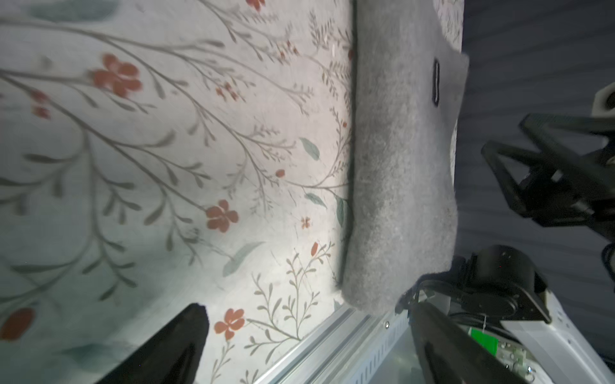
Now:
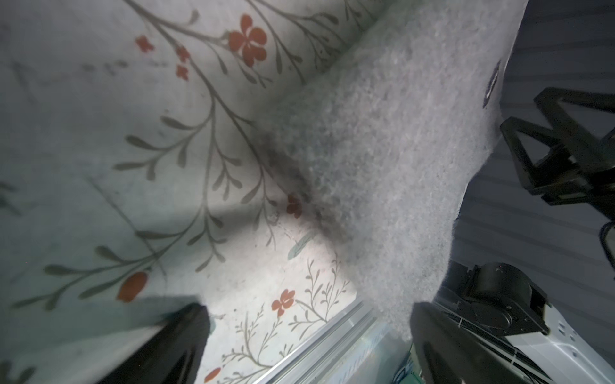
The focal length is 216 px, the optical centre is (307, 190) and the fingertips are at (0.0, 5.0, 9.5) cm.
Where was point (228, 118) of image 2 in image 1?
[108, 146]
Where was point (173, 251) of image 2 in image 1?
[64, 282]
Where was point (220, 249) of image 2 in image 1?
[127, 274]
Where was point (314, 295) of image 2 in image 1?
[273, 312]
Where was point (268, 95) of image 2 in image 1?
[153, 119]
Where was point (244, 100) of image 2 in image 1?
[124, 126]
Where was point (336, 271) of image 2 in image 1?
[296, 283]
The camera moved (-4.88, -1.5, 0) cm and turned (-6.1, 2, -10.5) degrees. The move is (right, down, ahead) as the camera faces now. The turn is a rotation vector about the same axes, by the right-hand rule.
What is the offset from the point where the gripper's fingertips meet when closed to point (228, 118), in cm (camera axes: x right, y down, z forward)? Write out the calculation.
In image 1: (108, 146)
Lens distortion: small
Corrected for the turn = (108, 146) rotated by (6.1, -2, 10.5) degrees = (100, 80)
Shift in x = 100 - 228 = -128 px
Pixels from centre = 100 - 307 = -207 px
Depth = (focal length * move right - pixels from centre * move ahead) / shift = (216 * (-4.88) - (-207) * 0) / (-128) = (-1054.08 - 0) / (-128) = -1054.08 / (-128) = 8.2 cm
Right of the camera = (x - centre x) * depth / focal length = (228 - 307) * 8.2 / 216 = -3.0 cm
Down from the camera = (y - centre y) * depth / focal length = (118 - 190) * 8.2 / 216 = -2.7 cm
From the fingertips = (right, down, depth) - fingertips = (-3.0, -2.7, 8.2) - (0.0, 5.0, 9.5) = (-3.0, -7.7, -1.3) cm
Between the fingers? no
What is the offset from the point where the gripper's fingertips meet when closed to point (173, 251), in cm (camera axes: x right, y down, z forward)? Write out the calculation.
In image 1: (64, 282)
Lens distortion: small
Corrected for the turn = (64, 282) rotated by (6.1, -2, 10.5) degrees = (43, 213)
Shift in x = 43 - 173 = -130 px
Pixels from centre = 43 - 307 = -264 px
Depth = (focal length * move right - pixels from centre * move ahead) / shift = (216 * (-4.88) - (-264) * 0) / (-130) = (-1054.08 - 0) / (-130) = -1054.08 / (-130) = 8.1 cm
Right of the camera: about -5.0 cm
Down from the camera: about 2.1 cm
From the fingertips = (right, down, depth) - fingertips = (-5.0, 2.1, 8.1) - (0.0, 5.0, 9.5) = (-5.0, -2.9, -1.4) cm
Between the fingers? no
